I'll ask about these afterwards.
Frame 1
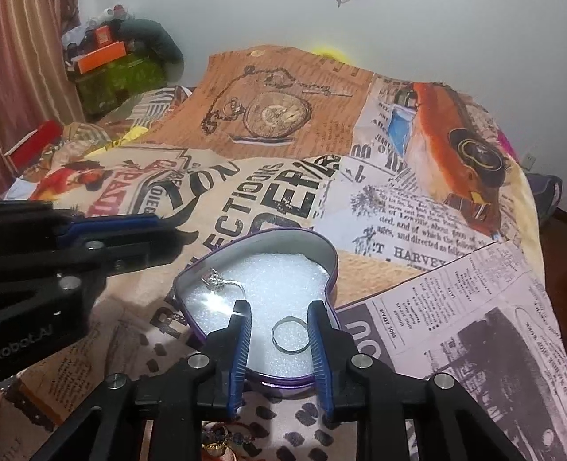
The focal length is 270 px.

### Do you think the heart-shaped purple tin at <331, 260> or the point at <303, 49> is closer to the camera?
The heart-shaped purple tin at <331, 260>

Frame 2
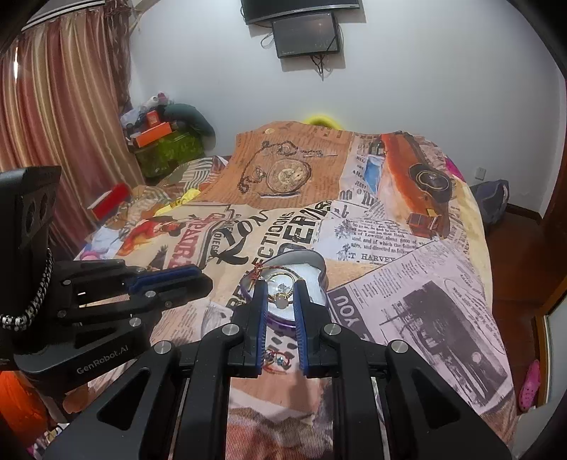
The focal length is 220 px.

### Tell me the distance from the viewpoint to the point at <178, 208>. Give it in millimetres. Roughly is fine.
549 mm

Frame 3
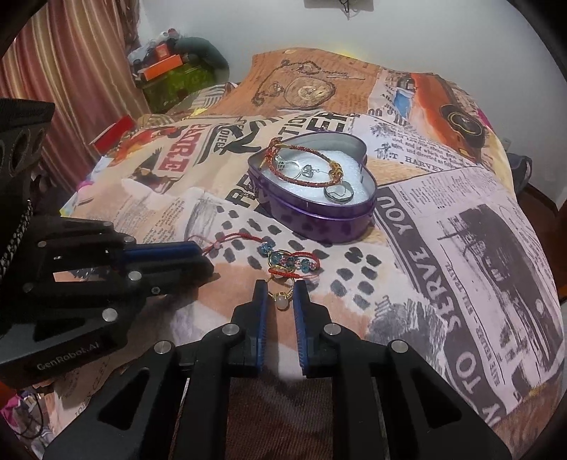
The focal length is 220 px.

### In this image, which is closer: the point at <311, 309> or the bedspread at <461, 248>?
The point at <311, 309>

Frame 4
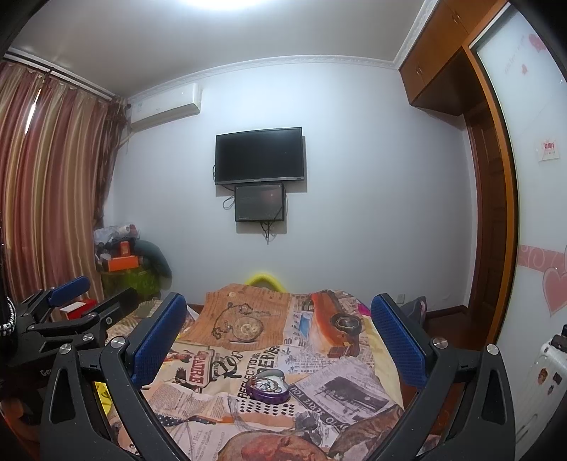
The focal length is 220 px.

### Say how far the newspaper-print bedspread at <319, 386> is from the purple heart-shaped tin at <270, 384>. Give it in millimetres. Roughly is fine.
120 mm

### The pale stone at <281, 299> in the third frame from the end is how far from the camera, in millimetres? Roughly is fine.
221 mm

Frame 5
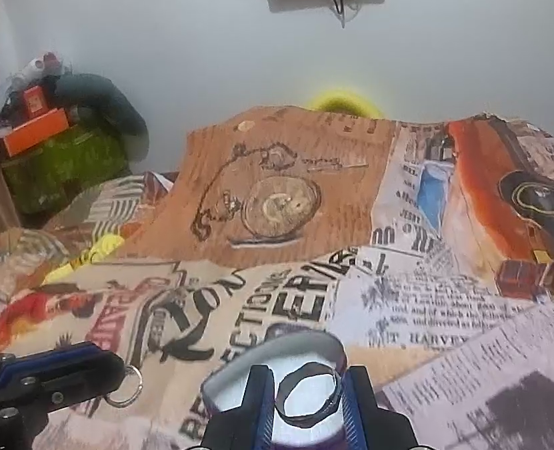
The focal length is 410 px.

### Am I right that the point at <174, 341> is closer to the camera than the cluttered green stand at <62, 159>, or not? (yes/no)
Yes

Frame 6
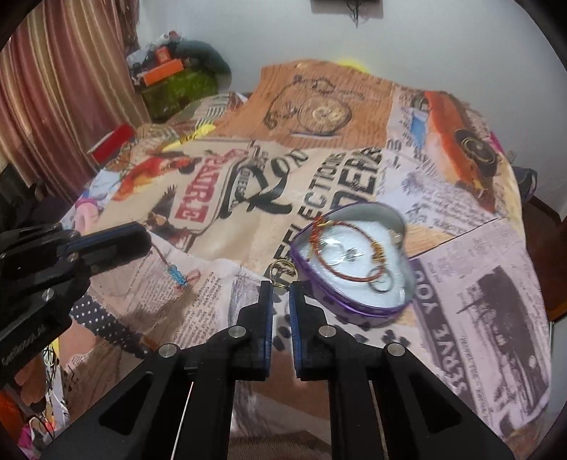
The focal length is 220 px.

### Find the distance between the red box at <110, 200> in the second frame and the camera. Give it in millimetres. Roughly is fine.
988 mm

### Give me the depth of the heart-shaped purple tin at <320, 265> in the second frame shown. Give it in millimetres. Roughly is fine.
251 mm

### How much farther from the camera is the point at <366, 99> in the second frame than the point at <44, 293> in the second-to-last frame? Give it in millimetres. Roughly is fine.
633 mm

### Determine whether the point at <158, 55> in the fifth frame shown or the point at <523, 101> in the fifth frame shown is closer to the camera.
The point at <523, 101> in the fifth frame shown

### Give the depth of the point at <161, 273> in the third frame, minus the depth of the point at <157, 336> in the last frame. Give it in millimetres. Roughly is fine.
-34 mm

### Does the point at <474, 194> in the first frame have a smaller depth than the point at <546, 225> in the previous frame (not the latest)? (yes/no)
Yes

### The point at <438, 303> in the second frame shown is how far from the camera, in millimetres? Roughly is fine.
192 mm

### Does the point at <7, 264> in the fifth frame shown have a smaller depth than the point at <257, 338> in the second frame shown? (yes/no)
No

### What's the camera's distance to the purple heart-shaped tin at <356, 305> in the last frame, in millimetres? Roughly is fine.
133 mm

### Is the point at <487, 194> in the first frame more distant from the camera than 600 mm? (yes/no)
No

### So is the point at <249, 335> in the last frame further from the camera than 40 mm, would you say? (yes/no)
Yes

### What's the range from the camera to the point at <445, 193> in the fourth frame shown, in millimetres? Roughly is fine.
1525 mm

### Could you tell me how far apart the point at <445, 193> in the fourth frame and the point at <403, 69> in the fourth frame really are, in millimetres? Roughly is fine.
1255 mm

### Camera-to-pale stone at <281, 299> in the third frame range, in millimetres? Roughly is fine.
121 mm

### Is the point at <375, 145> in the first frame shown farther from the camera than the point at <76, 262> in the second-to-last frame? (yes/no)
No

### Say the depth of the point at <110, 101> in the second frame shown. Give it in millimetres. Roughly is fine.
1223 mm

